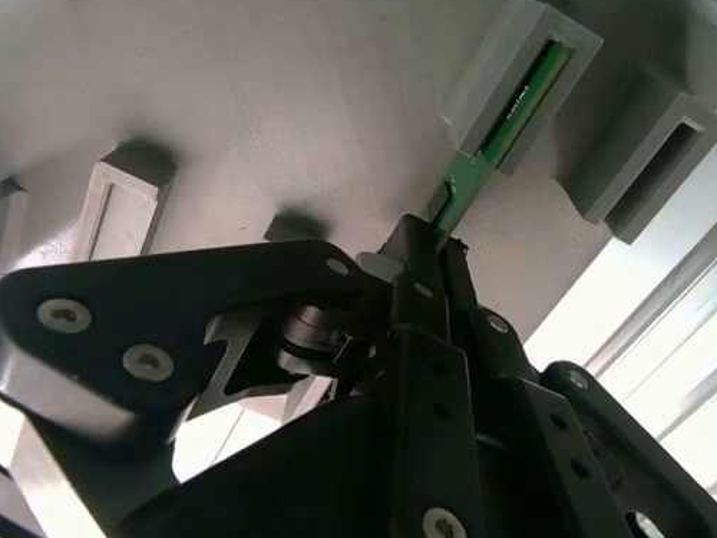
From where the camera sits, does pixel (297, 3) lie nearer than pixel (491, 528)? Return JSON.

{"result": false}

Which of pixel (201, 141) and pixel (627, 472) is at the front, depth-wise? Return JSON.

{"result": "pixel (627, 472)"}

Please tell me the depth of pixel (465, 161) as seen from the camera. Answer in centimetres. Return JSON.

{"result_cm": 14.7}

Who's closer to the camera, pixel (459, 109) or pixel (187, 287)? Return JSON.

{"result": "pixel (187, 287)"}

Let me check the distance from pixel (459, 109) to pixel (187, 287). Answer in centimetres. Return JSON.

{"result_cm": 8.7}

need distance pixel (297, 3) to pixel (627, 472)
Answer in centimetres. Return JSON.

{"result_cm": 12.7}

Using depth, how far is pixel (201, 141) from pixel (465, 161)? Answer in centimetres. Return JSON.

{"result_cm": 7.2}

